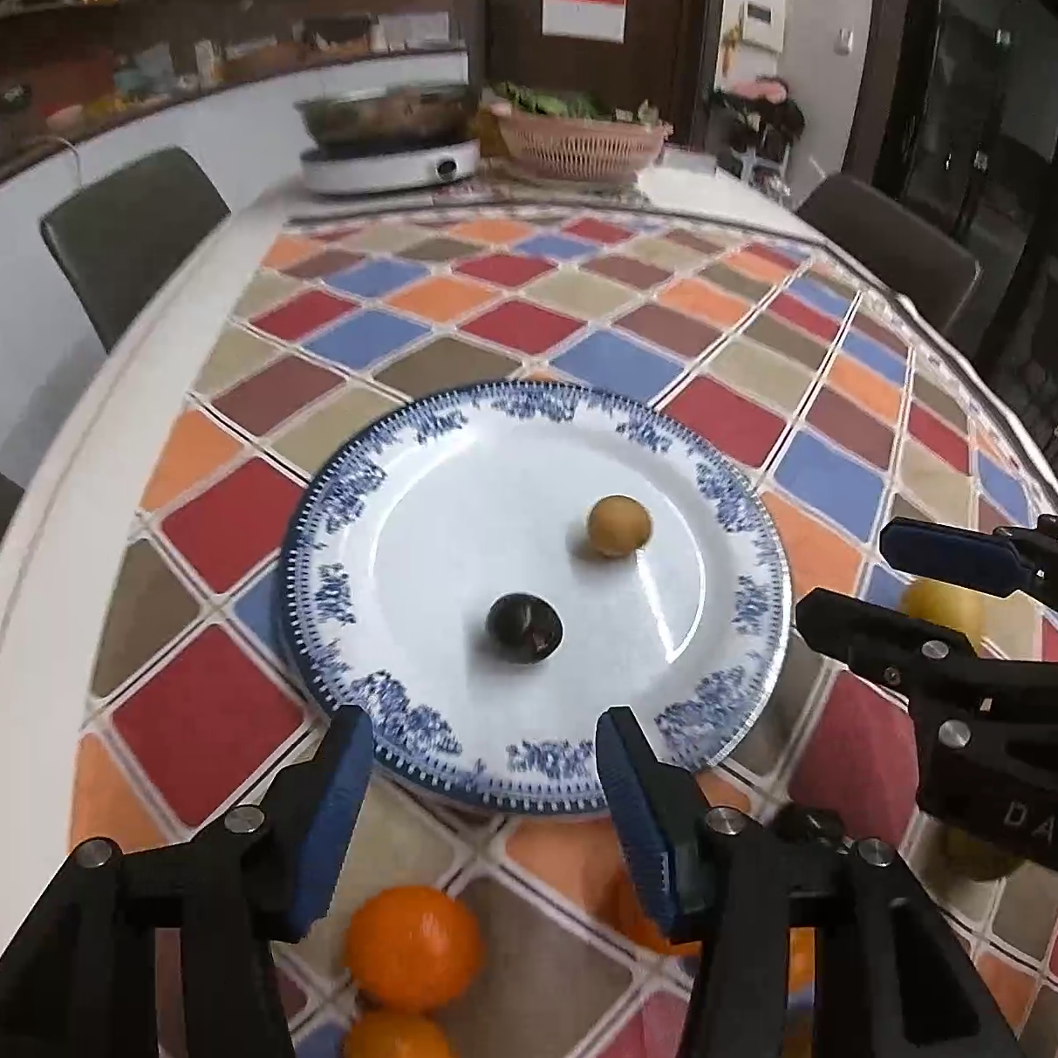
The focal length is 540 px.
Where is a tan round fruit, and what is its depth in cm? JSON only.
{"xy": [619, 528], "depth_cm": 21.0}
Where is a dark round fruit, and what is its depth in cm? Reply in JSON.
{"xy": [523, 628], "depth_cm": 18.5}
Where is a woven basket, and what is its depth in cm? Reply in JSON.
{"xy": [578, 139], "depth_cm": 47.3}
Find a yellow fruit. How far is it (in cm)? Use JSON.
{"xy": [942, 606], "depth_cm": 17.0}
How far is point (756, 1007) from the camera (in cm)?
4.2
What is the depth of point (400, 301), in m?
0.366
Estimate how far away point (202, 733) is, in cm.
18.6
